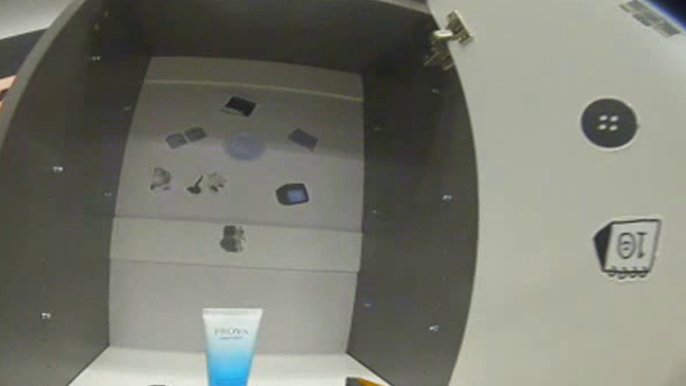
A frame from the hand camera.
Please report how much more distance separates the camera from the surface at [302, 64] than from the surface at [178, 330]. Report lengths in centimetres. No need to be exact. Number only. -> 16
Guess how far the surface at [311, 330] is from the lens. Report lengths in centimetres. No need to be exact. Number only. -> 56
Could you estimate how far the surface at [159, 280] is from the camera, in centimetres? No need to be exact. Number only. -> 49
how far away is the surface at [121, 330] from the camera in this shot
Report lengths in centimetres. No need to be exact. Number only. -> 45
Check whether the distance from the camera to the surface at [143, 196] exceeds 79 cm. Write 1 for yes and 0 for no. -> 0
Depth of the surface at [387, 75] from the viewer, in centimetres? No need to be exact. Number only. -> 58
